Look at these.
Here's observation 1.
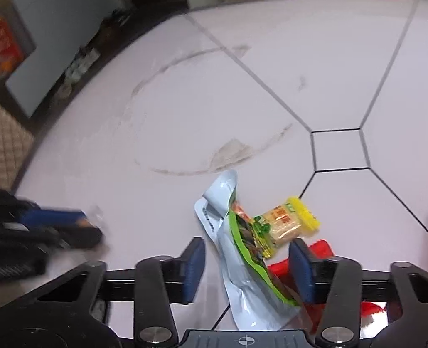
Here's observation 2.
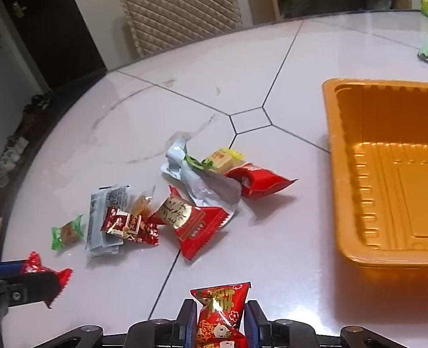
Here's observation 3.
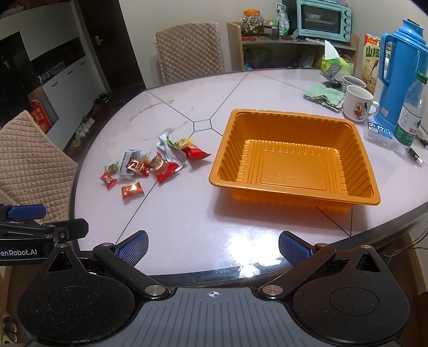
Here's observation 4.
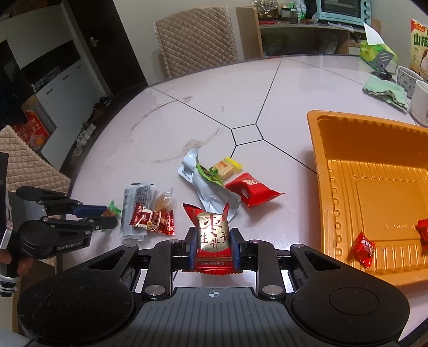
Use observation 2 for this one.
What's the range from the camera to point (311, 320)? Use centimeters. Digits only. 20.7
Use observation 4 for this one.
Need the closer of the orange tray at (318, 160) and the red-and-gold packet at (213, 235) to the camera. red-and-gold packet
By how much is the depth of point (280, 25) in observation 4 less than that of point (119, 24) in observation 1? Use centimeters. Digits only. 179.3
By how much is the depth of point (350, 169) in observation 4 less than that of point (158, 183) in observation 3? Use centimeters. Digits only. 16.8
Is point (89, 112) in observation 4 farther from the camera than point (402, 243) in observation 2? yes
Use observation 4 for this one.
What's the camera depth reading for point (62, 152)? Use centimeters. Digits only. 171.8
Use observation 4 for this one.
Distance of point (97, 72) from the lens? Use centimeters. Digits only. 232.3
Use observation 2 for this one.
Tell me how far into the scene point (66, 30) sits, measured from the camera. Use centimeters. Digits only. 257.9
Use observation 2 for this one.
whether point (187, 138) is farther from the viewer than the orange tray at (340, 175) yes
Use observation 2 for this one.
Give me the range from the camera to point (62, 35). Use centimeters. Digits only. 260.5
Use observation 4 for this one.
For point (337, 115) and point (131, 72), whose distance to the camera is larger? point (131, 72)
